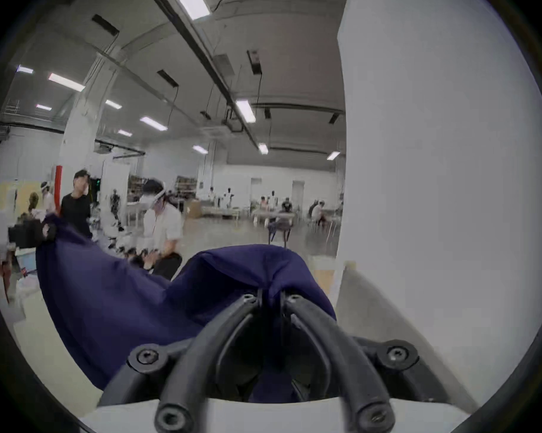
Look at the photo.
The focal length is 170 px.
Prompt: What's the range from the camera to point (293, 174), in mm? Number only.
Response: 8712

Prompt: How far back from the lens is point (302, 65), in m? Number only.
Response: 3.753

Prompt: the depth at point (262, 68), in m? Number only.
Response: 4.061

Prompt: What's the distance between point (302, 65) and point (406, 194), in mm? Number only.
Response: 5587

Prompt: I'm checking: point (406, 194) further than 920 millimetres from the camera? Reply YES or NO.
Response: NO

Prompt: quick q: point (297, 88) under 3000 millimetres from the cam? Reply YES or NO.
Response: NO

